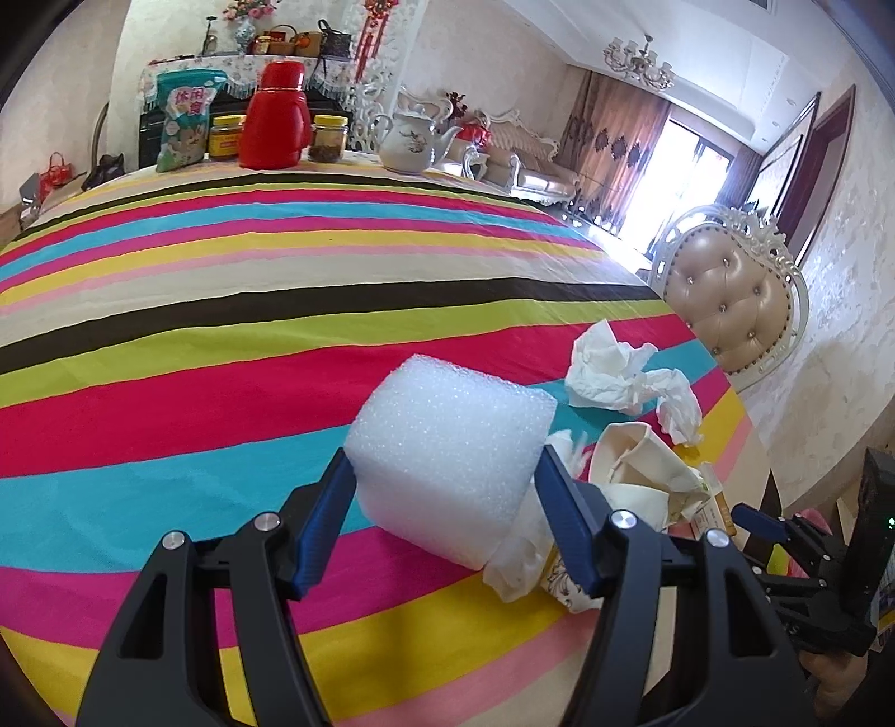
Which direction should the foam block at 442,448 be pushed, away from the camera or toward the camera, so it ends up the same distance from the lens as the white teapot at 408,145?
Away from the camera
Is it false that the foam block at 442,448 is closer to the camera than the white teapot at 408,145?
No
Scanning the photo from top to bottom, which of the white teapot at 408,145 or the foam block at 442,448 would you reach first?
The white teapot
